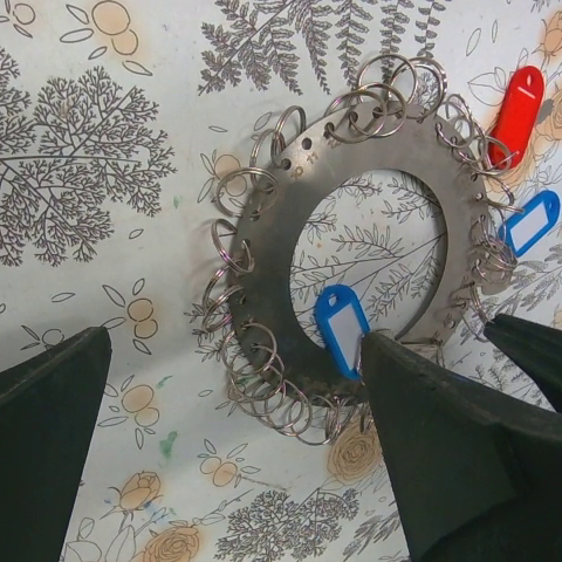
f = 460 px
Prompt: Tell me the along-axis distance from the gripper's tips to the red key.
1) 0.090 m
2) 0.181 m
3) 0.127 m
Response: 3)

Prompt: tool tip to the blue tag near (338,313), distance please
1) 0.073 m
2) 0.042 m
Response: 1)

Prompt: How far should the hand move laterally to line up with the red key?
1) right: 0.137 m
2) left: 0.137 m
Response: 1)

